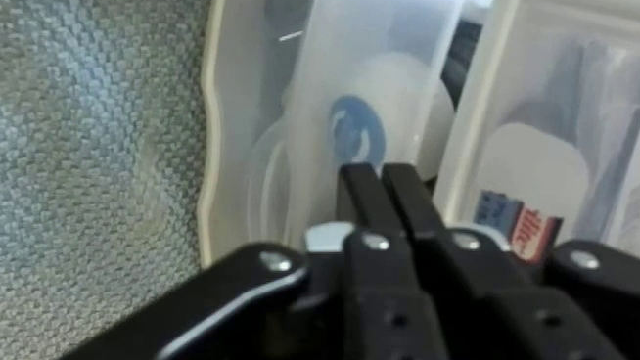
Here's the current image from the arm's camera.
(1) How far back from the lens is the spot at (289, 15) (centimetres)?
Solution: 23 centimetres
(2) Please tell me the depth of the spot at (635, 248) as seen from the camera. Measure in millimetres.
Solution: 150 millimetres
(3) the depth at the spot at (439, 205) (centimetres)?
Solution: 18 centimetres
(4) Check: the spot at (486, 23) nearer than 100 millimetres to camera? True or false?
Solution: false
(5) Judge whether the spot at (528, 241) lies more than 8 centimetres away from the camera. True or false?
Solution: true
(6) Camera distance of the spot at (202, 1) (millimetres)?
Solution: 229 millimetres
